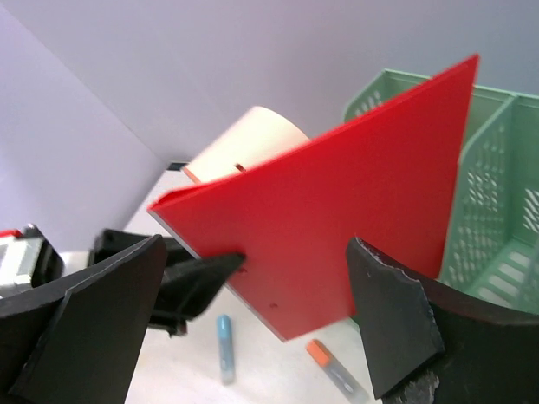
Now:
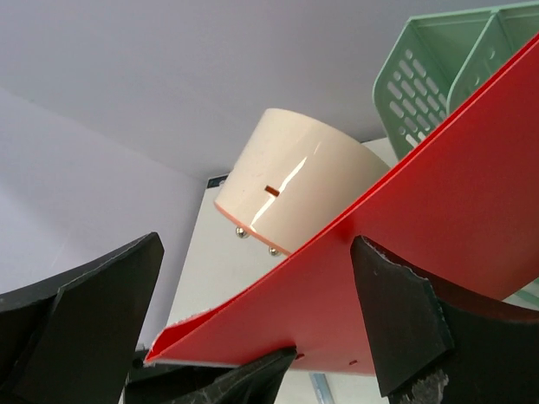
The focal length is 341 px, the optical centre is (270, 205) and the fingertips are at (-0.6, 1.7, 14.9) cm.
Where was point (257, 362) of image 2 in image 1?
[214, 257]
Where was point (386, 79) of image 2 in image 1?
[355, 106]
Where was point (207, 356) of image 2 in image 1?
[183, 231]
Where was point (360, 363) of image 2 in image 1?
[277, 309]
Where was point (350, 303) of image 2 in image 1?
[296, 242]
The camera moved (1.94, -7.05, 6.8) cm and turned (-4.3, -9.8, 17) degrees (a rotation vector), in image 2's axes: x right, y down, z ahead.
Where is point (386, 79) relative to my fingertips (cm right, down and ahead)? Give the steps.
In image 1: (355, 106)
Lens distortion: small
Without the rotation = (355, 106) rotated by (4.3, 9.8, -17) degrees = (383, 40)
Disparity in y = 40 − 79 = -39 px
Pixels from centre = 40 − 205 = -165 px
Depth = (focal length × move down − pixels from centre × move ahead) ÷ disparity = (341 × (-7.05) − (-165) × 6.8) ÷ (-39) = (-2404.05 − (-1122)) ÷ (-39) = -1282.05 ÷ (-39) = 32.9 cm
Right of the camera ≈ 11.2 cm
Down from the camera ≈ -12.3 cm
From the fingertips = (right, down, depth) − fingertips = (11.2, -12.3, 32.9) − (-0.6, 1.7, 14.9) = (11.8, -14.0, 18.0) cm
Between the fingers? no
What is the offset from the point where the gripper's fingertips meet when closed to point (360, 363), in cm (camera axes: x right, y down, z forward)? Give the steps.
In image 1: (277, 309)
Lens distortion: small
Without the rotation = (277, 309) rotated by (4.3, 9.8, -17) degrees = (361, 269)
Disparity in y = 269 − 363 = -94 px
Pixels from centre = 269 − 205 = 64 px
Depth = (focal length × move down − pixels from centre × move ahead) ÷ disparity = (341 × (-7.05) − 64 × 6.8) ÷ (-94) = (-2404.05 − 435.2) ÷ (-94) = -2839.25 ÷ (-94) = 30.2 cm
Right of the camera ≈ 8.0 cm
Down from the camera ≈ 14.2 cm
From the fingertips = (right, down, depth) − fingertips = (8.0, 14.2, 30.2) − (-0.6, 1.7, 14.9) = (8.6, 12.5, 15.3) cm
Between the fingers? no
